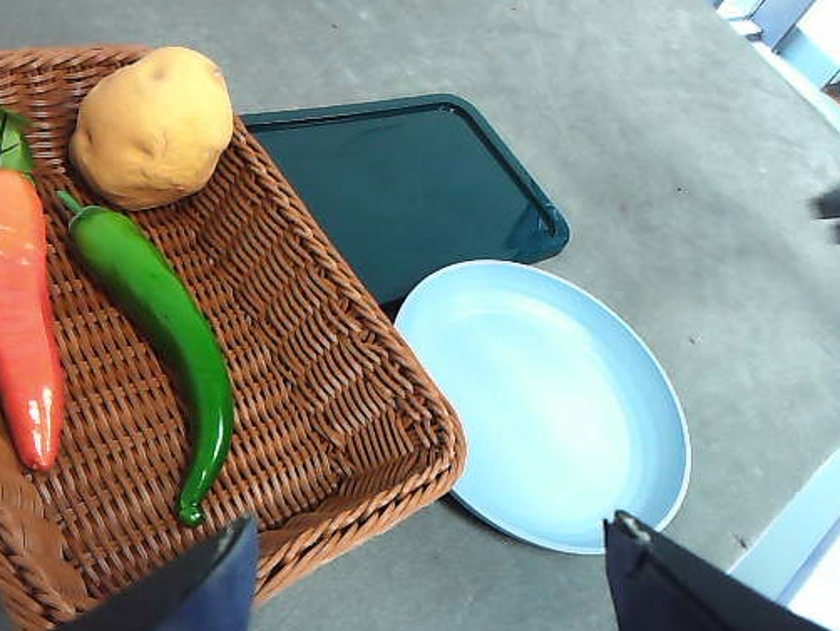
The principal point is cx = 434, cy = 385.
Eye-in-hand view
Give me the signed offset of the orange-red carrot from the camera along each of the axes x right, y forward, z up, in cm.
[-18.0, 32.3, 3.2]
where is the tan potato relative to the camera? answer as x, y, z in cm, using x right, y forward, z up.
[-13.3, 35.9, 12.1]
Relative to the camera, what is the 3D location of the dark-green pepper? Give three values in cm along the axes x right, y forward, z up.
[-12.7, 35.3, 2.1]
